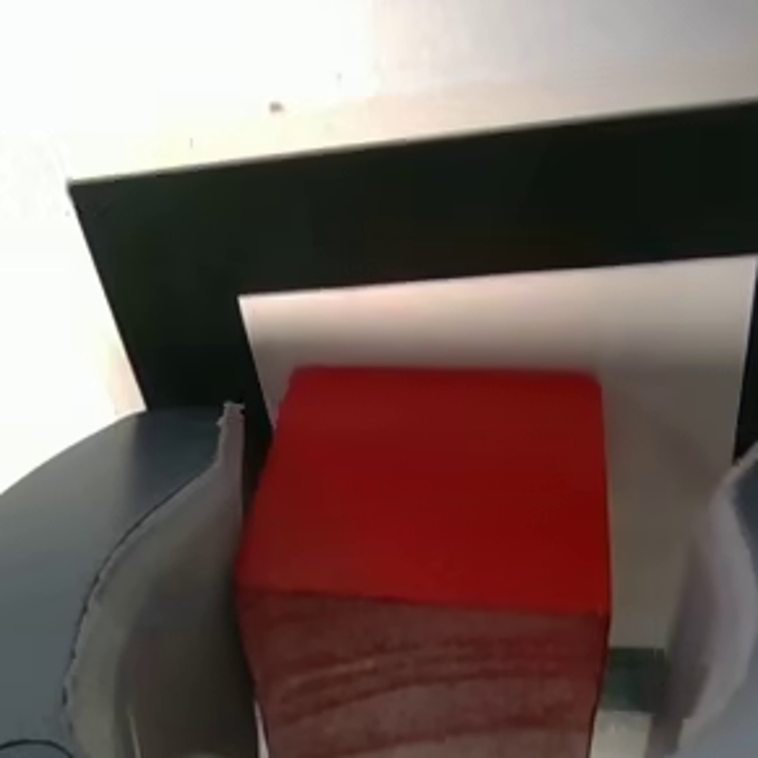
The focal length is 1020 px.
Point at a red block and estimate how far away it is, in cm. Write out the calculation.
Location: (423, 579)
Edges: (238, 583), (607, 588)
Span in the image = sqrt((607 - 238)^2 + (588 - 583)^2) = 369 px
True span ≈ 3.8 cm
Depth = focal length * true span / span in the image = 1020 * 3.8 / 369 = 10.5 cm
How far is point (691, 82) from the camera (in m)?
0.102
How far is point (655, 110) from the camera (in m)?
0.105
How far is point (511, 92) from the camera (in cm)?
10.7
